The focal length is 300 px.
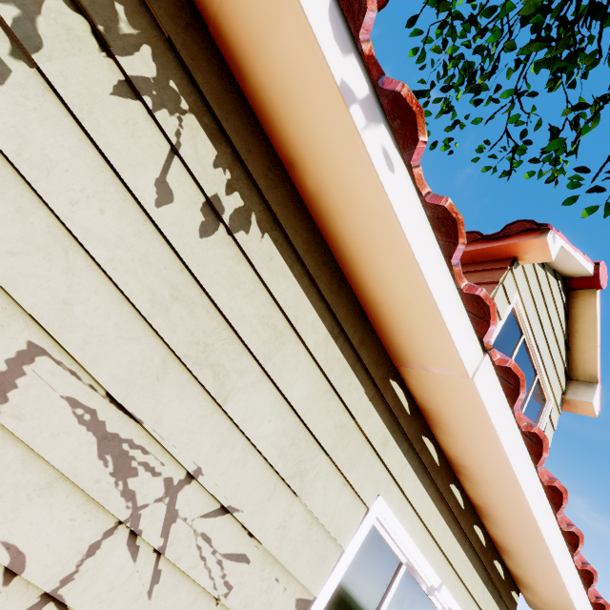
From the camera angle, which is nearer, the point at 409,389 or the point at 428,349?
the point at 428,349

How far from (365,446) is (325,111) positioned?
1.75 metres

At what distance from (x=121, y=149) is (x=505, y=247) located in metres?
3.36

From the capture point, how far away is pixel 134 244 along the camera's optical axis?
1.15 metres

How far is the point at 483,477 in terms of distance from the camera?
2.11 meters

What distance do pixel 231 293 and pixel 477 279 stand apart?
2711 millimetres

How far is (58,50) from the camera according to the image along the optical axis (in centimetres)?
103

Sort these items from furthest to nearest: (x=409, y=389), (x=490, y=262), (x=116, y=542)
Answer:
1. (x=490, y=262)
2. (x=409, y=389)
3. (x=116, y=542)

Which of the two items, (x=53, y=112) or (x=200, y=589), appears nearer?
(x=53, y=112)

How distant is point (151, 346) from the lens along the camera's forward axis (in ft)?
3.85

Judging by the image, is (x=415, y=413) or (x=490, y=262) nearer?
(x=415, y=413)

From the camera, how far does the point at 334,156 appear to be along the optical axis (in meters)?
1.31

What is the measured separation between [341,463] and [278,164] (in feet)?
5.34

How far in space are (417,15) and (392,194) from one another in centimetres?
305

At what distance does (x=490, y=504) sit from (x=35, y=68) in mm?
3462

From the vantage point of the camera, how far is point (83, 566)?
103 centimetres

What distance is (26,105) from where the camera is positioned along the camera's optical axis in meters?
0.98

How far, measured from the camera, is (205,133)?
4.30ft

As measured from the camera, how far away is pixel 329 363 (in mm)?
1663

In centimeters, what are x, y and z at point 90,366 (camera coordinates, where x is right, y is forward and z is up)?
(-74, 105, -21)

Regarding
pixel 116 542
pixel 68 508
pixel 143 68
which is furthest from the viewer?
pixel 143 68

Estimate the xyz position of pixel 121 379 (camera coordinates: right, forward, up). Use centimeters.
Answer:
(-67, 111, -27)

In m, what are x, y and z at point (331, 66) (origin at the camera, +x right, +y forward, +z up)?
(0.09, 1.09, 0.85)
